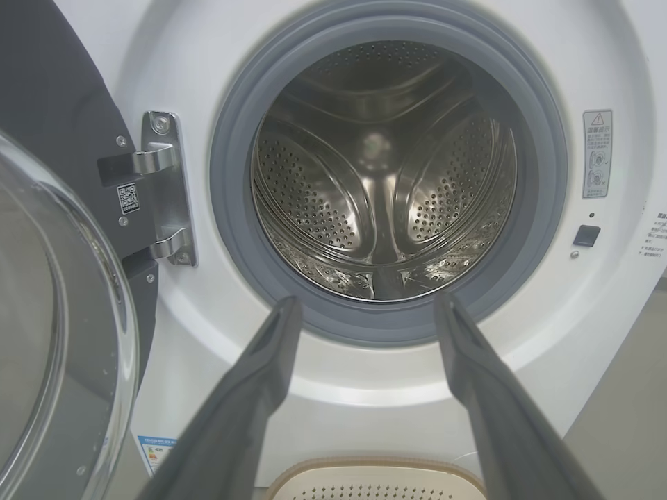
Query: Distance between point <108, 218> and point <657, 340> please
Report lengths in m. Round it. Format: JSON
Result: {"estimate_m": 1.25}
Query: Depth ordering question: point <627, 48> in front of point <657, 340> relative to the camera? Format: JSON
Result: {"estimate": true}
Query: How far off is point <104, 68> from whoever took this picture? Report lengths in m. Round it. Format: JSON
Result: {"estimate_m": 0.25}
Query: Say whether point <404, 428> is located less than 0.98 m from the camera that shot this. Format: JSON
Result: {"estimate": true}
Query: How far from the camera would you say point <333, 409> is? Report lengths in m. Round it. Format: JSON
Result: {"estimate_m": 0.42}
Query: what depth is point <108, 218> at
Report lengths in m. Round it. Format: JSON
Result: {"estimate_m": 0.24}
Query: Any idea how far point <404, 428> is from point <333, 409>? Report lengths in m. Round it. Format: JSON
Result: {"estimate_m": 0.10}
